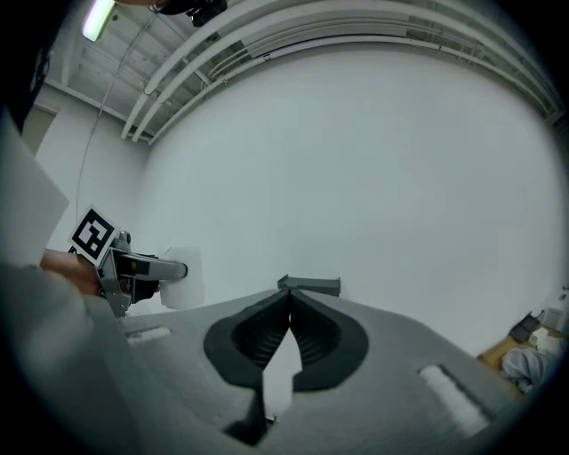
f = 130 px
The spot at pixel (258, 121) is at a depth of 59.7 cm.
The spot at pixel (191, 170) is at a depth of 75.3 cm.
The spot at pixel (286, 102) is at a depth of 55.4 cm.
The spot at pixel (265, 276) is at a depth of 47.0 cm.
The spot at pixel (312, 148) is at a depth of 46.8 cm.
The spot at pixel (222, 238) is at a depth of 56.6 cm.
